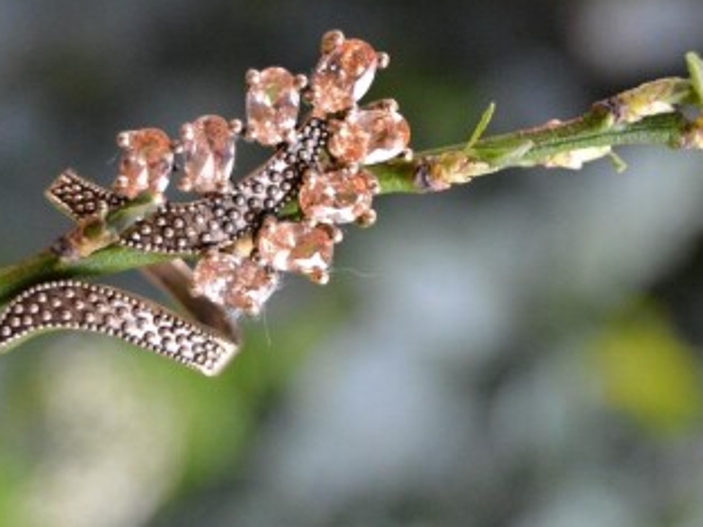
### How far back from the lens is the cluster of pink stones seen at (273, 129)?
Approx. 14.0 centimeters.

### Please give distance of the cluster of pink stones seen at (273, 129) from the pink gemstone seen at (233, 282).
Approx. 1.0 centimeters.

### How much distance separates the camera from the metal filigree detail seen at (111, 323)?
Approx. 14.1 centimeters.

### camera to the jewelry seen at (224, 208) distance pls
Approx. 14.0 centimeters.

